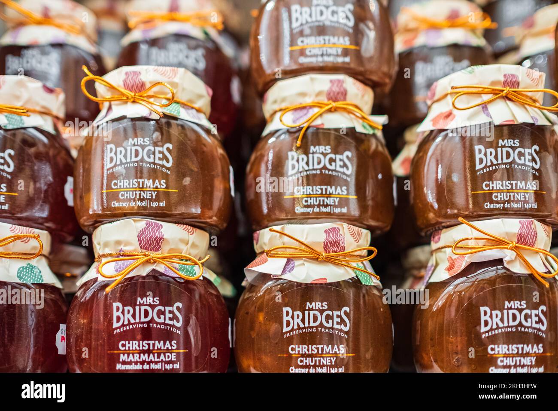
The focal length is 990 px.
<question>Estimate depth: the gold cord bow at column 134, row 96.</question>
<answer>442 millimeters</answer>
<question>how far the fabric jar cover at column 150, row 243 from the gold cord bow at column 134, row 96</question>
<answer>67 millimeters</answer>
<question>Give me the depth of the fabric jar cover at column 150, row 243.</question>
<answer>429 millimeters</answer>
<question>How long does the gold cord bow at column 134, row 96 measure from end to end?</question>
<answer>55 millimeters</answer>
